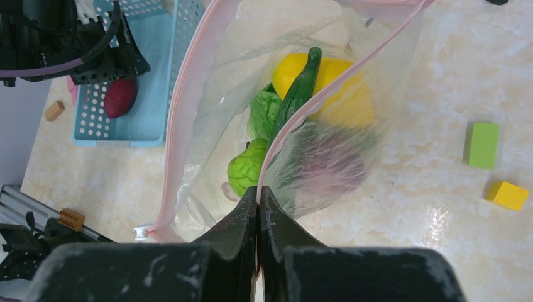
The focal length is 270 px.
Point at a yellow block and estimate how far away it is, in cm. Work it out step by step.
Position in the image: (506, 194)
Edge pixels: (503, 206), (512, 184)
Size in the image = √((512 - 503)² + (206 - 184)²) = 24 px
Actual size ≈ 2.7 cm
Distance from the camera = focal length × actual size / size in the image = 270 × 2.7 / 24 = 30.4 cm
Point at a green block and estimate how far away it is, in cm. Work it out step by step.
Position in the image: (485, 130)
Edge pixels: (479, 167), (485, 123)
Size in the image = √((485 - 479)² + (167 - 123)²) = 44 px
Actual size ≈ 5.4 cm
Distance from the camera = focal length × actual size / size in the image = 270 × 5.4 / 44 = 33.1 cm
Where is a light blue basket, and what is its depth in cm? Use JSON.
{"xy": [163, 33], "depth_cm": 54.3}
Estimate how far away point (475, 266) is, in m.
0.32
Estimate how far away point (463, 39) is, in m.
0.35
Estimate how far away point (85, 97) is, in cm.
50.1
